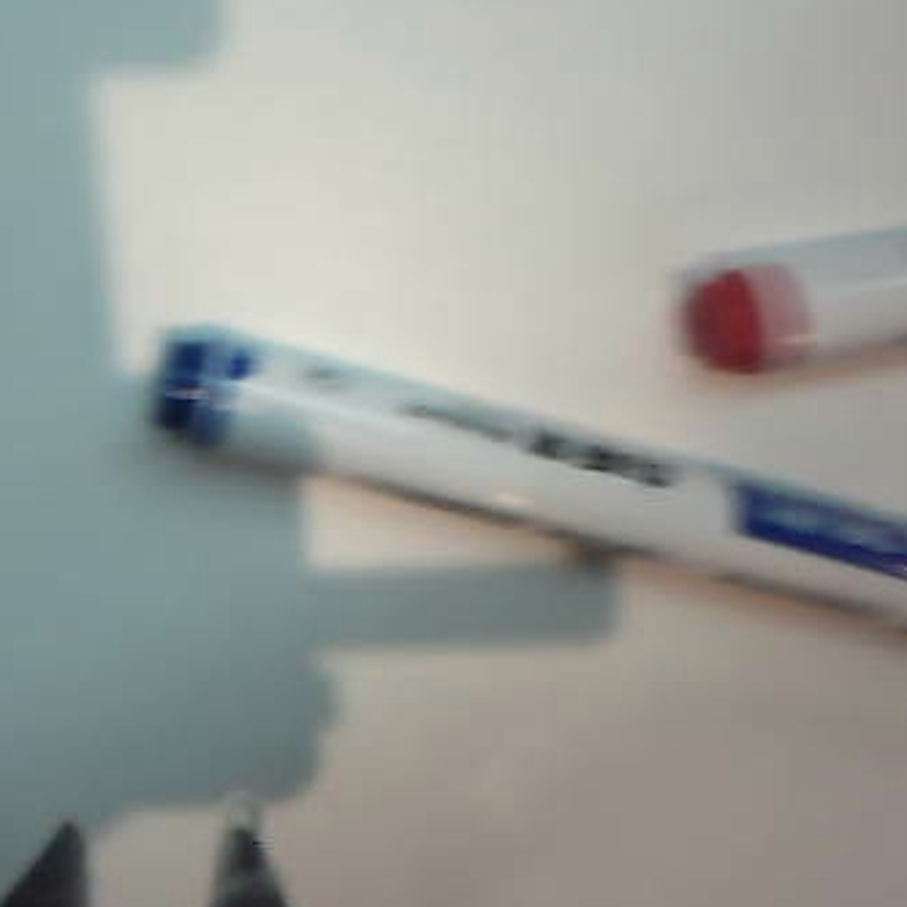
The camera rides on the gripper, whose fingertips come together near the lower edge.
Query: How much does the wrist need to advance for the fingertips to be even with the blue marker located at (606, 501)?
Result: 2.9 inches
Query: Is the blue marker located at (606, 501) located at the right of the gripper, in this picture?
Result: Yes
